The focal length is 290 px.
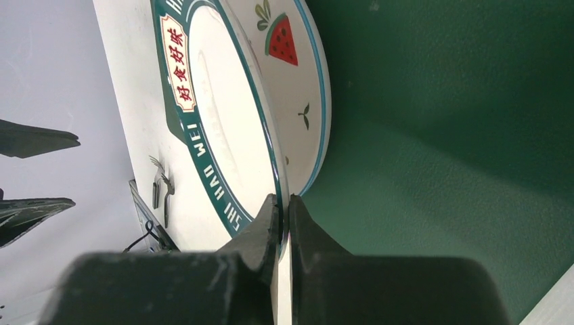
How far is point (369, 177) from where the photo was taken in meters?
0.194

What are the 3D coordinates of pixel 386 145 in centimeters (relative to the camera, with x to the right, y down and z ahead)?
(6.0, -1.2, 17.6)

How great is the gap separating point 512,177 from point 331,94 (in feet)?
0.359

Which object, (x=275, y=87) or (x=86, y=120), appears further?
(x=86, y=120)

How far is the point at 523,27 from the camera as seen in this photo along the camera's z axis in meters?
0.114

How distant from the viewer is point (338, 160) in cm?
21.0

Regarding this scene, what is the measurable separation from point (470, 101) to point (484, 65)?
0.016m

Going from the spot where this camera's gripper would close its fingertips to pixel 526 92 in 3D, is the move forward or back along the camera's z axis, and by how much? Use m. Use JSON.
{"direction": "back", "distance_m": 0.030}

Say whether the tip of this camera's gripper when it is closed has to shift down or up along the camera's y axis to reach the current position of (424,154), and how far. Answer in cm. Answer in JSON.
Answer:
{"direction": "up", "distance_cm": 2.4}

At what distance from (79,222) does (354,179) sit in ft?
2.895

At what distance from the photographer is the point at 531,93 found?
0.118 m

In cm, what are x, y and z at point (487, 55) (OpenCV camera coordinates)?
(8.7, -4.7, 12.6)

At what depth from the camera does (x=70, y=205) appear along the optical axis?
262mm

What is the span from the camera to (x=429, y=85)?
147 mm

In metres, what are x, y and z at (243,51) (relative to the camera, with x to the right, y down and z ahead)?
(-0.018, -0.048, 0.122)

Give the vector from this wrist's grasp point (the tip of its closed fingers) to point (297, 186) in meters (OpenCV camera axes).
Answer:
(0.009, -0.002, 0.069)

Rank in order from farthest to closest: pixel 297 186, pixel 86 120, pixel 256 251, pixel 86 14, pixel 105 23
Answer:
1. pixel 86 120
2. pixel 86 14
3. pixel 105 23
4. pixel 297 186
5. pixel 256 251

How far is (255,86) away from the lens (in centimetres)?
12.2

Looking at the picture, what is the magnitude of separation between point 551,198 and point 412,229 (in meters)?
0.072

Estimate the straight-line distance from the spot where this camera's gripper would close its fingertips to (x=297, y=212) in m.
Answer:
0.037

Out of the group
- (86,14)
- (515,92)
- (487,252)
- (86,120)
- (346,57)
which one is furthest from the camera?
(86,120)

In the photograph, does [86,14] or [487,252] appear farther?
[86,14]

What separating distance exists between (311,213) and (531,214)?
151 millimetres

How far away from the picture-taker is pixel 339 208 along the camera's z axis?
0.224 meters

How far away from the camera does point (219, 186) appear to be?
0.266m

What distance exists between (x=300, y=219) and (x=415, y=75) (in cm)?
10.1

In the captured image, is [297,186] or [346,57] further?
[297,186]
